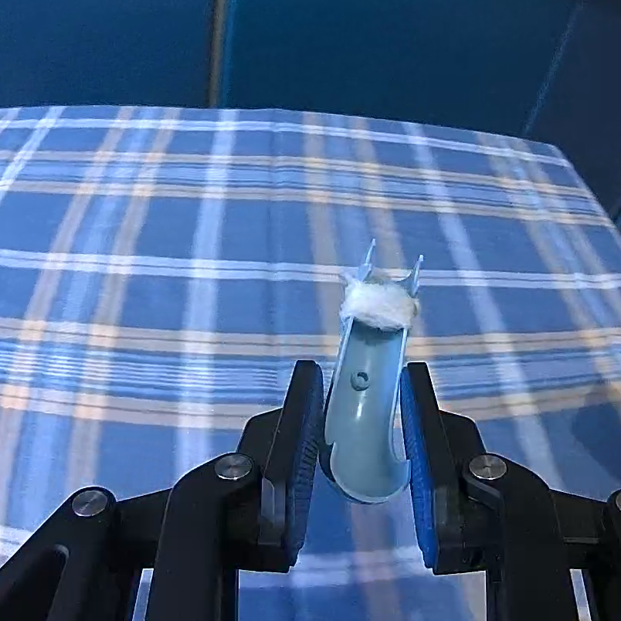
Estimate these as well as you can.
1. quick one: does the white cotton wad located at (378, 303) move right or left to get to the blue checked cloth located at (90, 290)? Return JSON.
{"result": "left"}
2. With the blue checked cloth located at (90, 290) as the destination, does the white cotton wad located at (378, 303) travel closer to the camera or farther from the camera? Return JSON.
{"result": "farther"}
